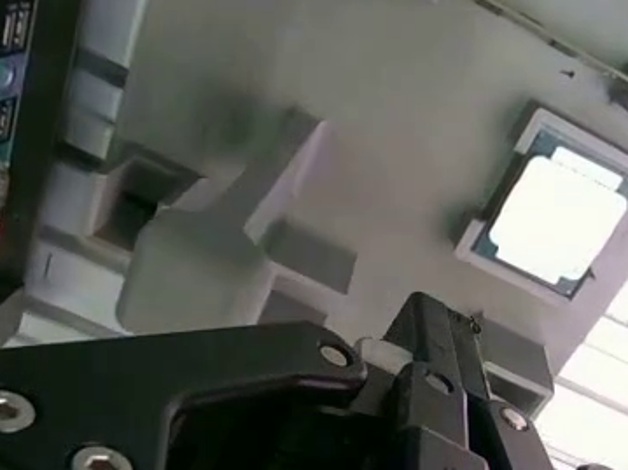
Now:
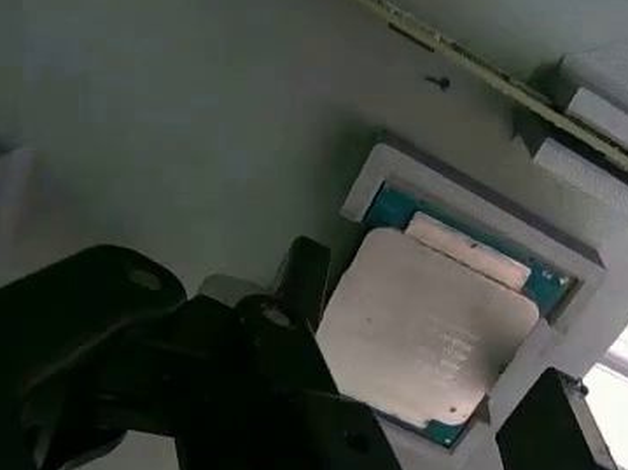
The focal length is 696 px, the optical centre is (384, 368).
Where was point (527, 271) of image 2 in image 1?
[620, 179]
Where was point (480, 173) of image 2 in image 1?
[590, 125]
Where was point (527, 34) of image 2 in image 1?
[619, 44]
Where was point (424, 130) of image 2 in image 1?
[558, 101]
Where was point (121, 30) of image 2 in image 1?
[390, 51]
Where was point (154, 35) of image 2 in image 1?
[409, 53]
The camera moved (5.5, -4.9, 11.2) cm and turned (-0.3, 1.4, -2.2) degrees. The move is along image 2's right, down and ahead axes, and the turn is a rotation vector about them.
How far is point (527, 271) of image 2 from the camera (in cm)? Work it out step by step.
Same point in image 1: (620, 179)
Lens distortion: small
With the camera's turn undone = (620, 179) rotated by (0.3, -1.4, 2.2) degrees = (609, 185)
Parallax in y = 185 − 271 = -86 px
Pixels from centre = 185 − 368 = -183 px
Depth = (focal length × move down − pixels from centre × move ahead) / parallax = (696 × (-4.9) − (-183) × 11.2) / (-86) = (-3410.4 − (-2049.6)) / (-86) = -1360.8 / (-86) = 15.8 cm
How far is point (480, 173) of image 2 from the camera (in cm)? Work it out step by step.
Same point in image 1: (590, 125)
Lens distortion: small
With the camera's turn undone = (590, 125) rotated by (0.3, -1.4, 2.2) degrees = (581, 130)
Parallax in x = 581 − 480 = 101 px
Pixels from centre = 581 − 384 = 197 px
Depth = (focal length × move right − pixels from centre × move ahead) / parallax = (696 × 5.5 − 197 × 11.2) / 101 = (3828 − 2206.4) / 101 = 1621.6 / 101 = 16.1 cm
